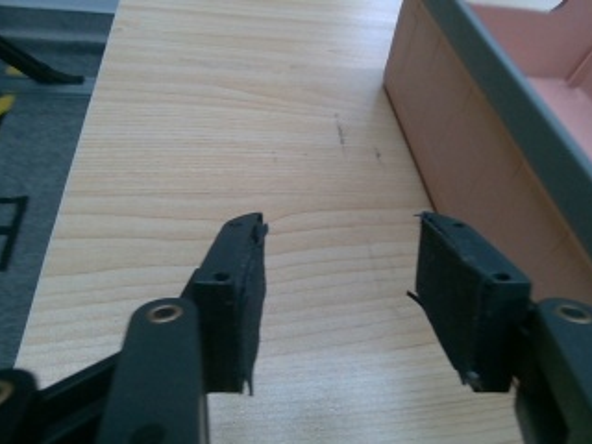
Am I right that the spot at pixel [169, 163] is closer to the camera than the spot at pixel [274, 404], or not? No.
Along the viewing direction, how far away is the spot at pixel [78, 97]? 1170mm.
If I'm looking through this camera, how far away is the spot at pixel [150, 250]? 181mm.
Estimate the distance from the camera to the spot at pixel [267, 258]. 185mm.
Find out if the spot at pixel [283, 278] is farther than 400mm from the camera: No.
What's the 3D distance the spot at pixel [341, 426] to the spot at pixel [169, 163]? 152mm.
